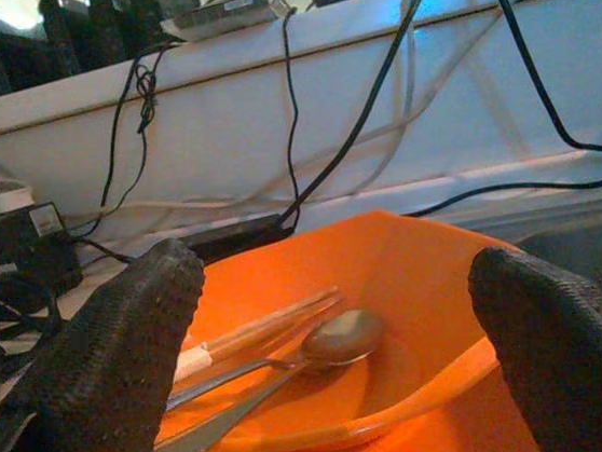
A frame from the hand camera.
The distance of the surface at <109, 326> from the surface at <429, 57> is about forty-five centimetres.
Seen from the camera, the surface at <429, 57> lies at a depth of forty-five centimetres.
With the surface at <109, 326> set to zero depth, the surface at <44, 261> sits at forty-three centimetres.
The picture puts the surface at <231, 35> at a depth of forty-six centimetres.
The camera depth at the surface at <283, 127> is forty-nine centimetres.
